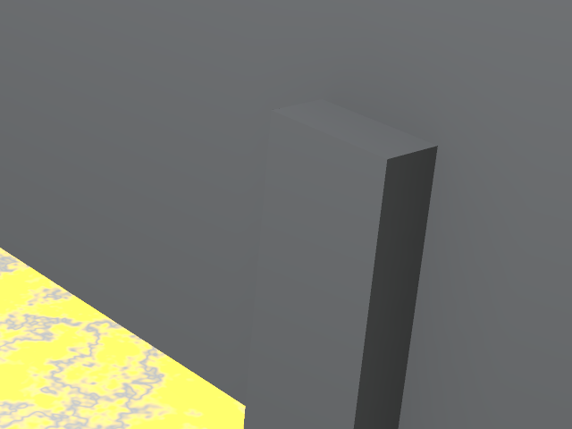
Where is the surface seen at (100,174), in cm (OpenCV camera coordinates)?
(-8.3, -1.8, 59.8)

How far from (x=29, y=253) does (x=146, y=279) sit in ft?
0.306

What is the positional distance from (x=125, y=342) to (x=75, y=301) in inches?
2.63

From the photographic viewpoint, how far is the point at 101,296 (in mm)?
618

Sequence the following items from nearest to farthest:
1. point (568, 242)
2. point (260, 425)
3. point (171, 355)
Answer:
point (568, 242)
point (260, 425)
point (171, 355)

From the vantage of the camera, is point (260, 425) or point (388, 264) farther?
point (260, 425)

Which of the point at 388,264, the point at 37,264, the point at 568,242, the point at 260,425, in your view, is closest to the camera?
the point at 568,242

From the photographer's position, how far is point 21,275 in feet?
3.144

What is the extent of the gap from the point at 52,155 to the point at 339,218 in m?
0.214

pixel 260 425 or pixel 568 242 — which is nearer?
pixel 568 242

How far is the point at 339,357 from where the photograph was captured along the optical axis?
1.533 feet

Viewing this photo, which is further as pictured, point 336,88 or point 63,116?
point 63,116

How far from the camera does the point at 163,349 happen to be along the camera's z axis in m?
0.590

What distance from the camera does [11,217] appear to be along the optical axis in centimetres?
66.2

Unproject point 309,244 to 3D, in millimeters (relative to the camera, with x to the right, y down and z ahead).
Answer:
(8, 10, 466)

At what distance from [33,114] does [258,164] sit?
156 mm

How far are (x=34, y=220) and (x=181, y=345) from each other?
0.377 feet

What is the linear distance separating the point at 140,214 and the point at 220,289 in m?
0.056

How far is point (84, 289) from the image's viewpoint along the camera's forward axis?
0.627 meters

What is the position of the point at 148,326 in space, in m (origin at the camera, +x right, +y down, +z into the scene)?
(-0.061, 0.050, 0.595)

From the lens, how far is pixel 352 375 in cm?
46.4

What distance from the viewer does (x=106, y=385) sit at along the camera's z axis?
0.829m

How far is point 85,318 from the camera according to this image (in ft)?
2.976
